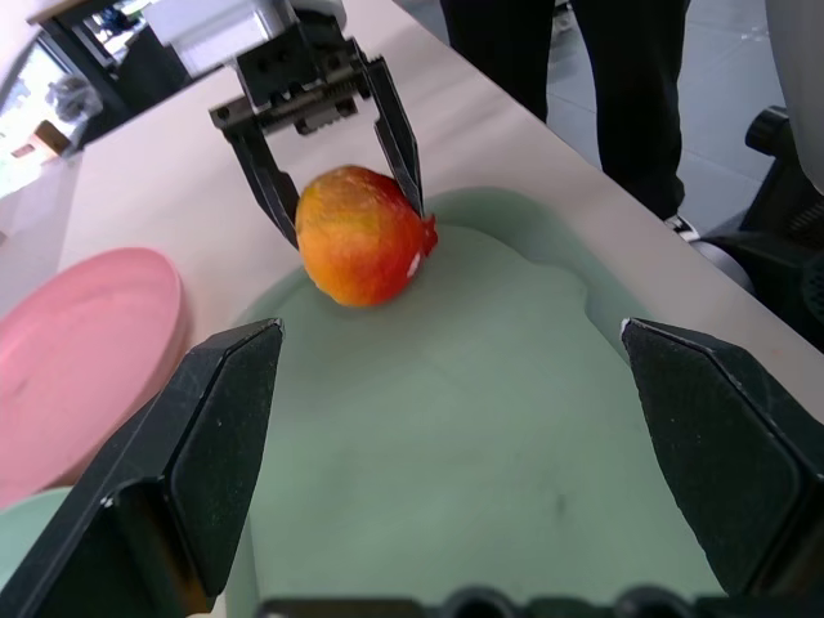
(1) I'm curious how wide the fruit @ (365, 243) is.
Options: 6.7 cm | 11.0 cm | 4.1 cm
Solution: 6.7 cm
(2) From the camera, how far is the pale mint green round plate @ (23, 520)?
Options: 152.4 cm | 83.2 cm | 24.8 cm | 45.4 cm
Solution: 24.8 cm
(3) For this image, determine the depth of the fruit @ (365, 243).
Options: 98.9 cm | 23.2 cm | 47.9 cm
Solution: 23.2 cm
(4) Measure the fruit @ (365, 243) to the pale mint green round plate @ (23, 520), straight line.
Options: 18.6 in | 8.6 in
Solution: 8.6 in
